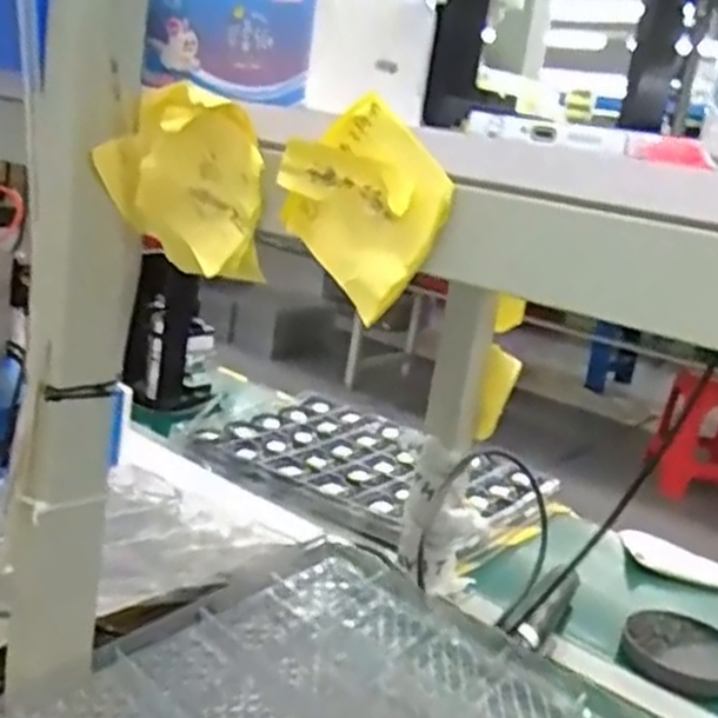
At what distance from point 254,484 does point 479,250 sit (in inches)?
30.19

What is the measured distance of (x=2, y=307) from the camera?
950 mm

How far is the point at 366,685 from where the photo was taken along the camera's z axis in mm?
612

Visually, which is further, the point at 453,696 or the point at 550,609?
the point at 550,609

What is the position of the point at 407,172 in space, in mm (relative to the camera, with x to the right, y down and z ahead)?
(21, -80, 380)

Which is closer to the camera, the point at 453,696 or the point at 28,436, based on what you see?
the point at 28,436

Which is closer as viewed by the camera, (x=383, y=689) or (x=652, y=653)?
(x=383, y=689)

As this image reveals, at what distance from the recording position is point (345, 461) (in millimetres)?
1162

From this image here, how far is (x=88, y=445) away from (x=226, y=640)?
0.609ft

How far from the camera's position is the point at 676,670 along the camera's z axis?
2.734 ft

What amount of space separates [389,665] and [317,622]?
0.206 feet

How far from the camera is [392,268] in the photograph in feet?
1.273

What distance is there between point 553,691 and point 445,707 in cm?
7.7

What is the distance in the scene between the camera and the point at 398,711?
0.590m

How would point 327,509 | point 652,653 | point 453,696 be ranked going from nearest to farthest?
point 453,696, point 652,653, point 327,509

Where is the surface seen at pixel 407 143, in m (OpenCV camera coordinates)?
(0.021, -0.093, 0.379)

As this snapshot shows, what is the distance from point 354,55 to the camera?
1.468 ft

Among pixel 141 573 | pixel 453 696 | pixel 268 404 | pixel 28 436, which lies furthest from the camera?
pixel 268 404

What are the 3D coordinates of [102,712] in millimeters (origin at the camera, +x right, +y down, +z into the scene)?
(-152, 210, 540)

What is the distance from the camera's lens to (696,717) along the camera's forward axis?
802 mm

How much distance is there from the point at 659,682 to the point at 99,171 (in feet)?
2.223

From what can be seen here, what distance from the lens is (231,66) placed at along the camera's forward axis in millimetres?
457

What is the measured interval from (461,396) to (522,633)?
0.220m
